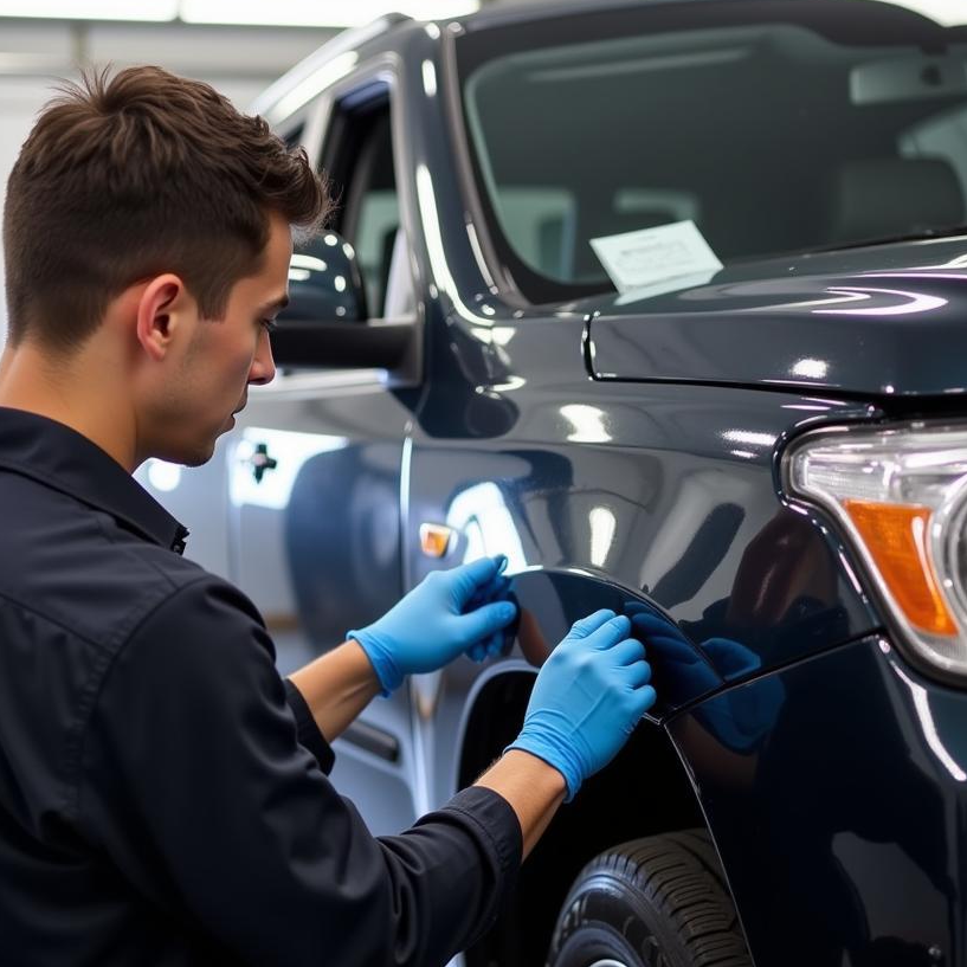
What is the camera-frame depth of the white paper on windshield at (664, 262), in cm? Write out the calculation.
Opposite edges: (605, 271), (710, 245)
True size parallel to the image plane ≈ 13.7 cm
Size in pixels = √((710 - 605)² + (271 - 245)²) = 108 px
Focal length ≈ 1720 px
Distance = focal length × true size / size in pixels = 1720 × 13.7 / 108 = 218.2 cm
